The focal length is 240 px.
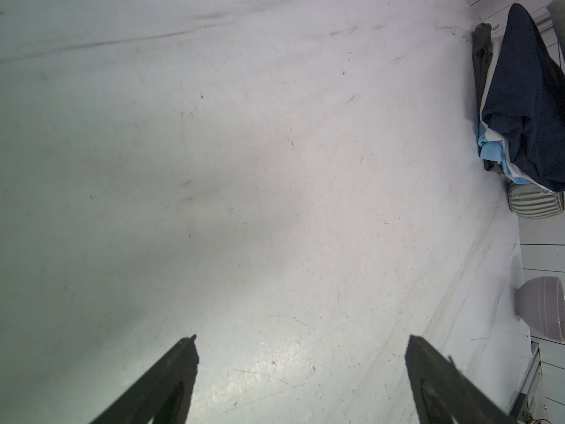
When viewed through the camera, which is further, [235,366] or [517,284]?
[517,284]

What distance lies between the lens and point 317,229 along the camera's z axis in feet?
0.580

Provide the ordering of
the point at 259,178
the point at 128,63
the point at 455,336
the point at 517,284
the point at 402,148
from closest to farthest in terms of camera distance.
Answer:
the point at 128,63 < the point at 259,178 < the point at 402,148 < the point at 455,336 < the point at 517,284

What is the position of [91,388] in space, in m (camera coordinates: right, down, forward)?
(-0.078, 0.068, 0.102)

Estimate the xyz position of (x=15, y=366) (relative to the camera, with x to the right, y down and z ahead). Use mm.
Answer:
(-96, 52, 91)

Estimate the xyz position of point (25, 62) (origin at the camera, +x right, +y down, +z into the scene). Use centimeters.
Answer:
(-9.9, -5.4, 9.8)

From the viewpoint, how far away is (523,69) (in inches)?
12.72

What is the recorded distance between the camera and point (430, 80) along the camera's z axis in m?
0.302

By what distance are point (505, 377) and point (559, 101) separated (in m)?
0.455

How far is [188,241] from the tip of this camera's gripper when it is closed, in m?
0.072

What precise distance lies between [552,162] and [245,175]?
1.654 ft

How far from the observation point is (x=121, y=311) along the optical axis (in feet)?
0.358

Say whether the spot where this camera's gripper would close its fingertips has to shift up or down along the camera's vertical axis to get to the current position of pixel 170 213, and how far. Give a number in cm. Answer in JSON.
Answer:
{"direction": "up", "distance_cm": 5.1}

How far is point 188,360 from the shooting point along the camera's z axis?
9.1 centimetres

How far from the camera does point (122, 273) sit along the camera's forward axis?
0.361 feet

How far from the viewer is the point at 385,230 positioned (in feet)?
0.737

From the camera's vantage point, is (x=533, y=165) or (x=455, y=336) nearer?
(x=455, y=336)

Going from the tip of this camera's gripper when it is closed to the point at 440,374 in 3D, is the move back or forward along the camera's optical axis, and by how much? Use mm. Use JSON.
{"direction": "back", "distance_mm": 24}

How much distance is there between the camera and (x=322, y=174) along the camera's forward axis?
7.20 inches

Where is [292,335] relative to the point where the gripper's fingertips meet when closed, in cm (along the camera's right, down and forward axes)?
(0.3, 2.6, 6.5)

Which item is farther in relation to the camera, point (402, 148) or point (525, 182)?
point (525, 182)

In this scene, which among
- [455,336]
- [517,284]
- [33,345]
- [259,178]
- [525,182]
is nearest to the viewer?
[33,345]

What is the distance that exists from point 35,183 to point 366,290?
212mm

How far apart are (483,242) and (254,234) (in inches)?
16.73

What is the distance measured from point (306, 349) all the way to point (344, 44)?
0.765ft

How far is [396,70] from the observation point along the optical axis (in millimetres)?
254
